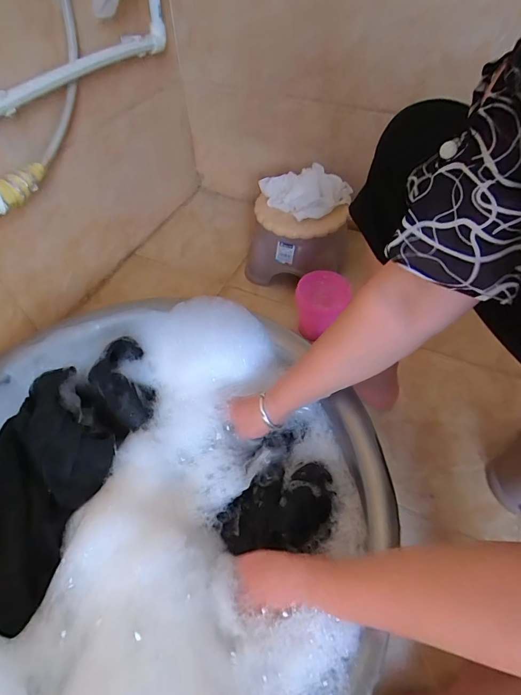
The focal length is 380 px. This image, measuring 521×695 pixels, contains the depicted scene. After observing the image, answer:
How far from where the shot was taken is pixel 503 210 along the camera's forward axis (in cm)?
24.2

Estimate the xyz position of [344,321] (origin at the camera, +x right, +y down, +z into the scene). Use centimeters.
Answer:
(8.8, -2.7, 39.5)

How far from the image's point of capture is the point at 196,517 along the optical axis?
416mm

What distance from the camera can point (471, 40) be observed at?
0.634 m

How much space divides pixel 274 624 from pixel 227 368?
29.6 centimetres

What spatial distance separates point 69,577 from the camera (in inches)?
13.68

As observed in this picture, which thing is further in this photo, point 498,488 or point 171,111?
point 171,111

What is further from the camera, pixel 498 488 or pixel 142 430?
pixel 498 488

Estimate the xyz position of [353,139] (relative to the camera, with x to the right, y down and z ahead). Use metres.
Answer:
(0.193, -0.434, 0.782)

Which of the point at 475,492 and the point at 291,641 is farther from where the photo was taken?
the point at 475,492

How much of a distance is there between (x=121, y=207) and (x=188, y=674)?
0.849 meters

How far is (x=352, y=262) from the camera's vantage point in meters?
0.837

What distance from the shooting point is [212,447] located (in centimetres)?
46.2

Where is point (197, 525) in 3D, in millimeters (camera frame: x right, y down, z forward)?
(-69, 195, 411)

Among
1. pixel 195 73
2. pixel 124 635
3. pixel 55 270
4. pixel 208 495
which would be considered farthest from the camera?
pixel 195 73

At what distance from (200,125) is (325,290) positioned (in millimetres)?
572

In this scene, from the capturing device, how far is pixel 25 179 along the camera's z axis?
57.3cm

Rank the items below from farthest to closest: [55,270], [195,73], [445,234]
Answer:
[195,73]
[55,270]
[445,234]

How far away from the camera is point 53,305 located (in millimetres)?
760

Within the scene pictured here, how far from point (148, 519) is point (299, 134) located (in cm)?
81.3

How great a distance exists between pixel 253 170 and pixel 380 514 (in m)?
0.939

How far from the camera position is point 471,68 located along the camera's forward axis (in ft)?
2.205

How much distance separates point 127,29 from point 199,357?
0.701 metres
